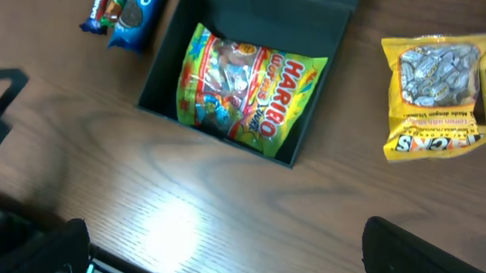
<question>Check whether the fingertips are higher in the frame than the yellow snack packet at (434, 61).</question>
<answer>No.</answer>
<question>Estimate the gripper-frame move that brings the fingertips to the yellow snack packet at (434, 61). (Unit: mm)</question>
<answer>The yellow snack packet at (434, 61) is 234 millimeters right, 9 millimeters up and 256 millimeters forward.</answer>
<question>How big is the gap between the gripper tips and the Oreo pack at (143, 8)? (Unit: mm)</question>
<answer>395 millimeters in a straight line.</answer>
